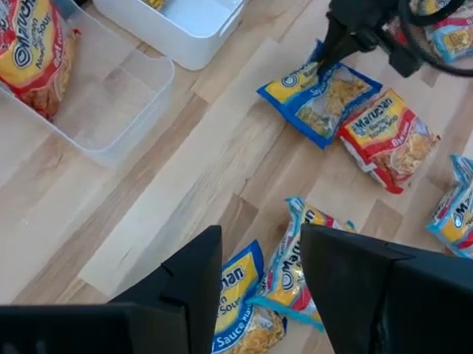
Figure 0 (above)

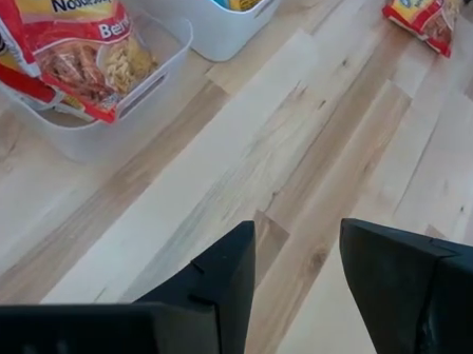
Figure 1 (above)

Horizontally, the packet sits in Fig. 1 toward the left.
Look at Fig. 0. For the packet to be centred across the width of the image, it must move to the left.
